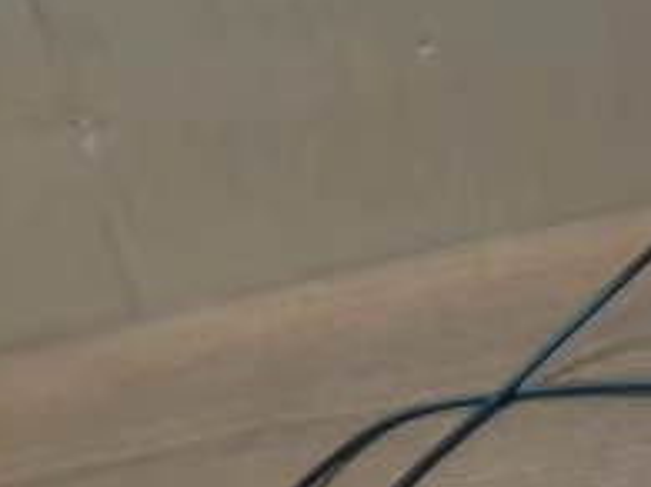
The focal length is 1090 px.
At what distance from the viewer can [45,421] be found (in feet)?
1.836

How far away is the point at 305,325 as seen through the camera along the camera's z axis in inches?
23.25

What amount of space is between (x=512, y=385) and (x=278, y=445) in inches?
4.11

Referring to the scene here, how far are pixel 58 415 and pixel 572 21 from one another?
1.113 feet

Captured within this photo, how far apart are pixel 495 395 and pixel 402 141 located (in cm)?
19.2

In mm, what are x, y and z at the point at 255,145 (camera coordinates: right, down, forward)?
(-41, -55, 621)

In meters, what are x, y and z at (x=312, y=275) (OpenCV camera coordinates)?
(-0.010, 0.019, 0.647)

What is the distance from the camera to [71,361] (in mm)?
619

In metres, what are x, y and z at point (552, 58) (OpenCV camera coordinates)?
(0.116, -0.096, 0.603)

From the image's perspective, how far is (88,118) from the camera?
616mm

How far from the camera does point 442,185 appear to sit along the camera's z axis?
0.628 m

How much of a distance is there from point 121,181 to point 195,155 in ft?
0.153

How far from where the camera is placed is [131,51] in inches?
23.75

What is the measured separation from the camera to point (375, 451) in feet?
1.511

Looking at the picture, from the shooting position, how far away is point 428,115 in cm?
61.4

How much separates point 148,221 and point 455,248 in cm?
17.8

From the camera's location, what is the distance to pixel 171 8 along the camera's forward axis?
0.594 meters
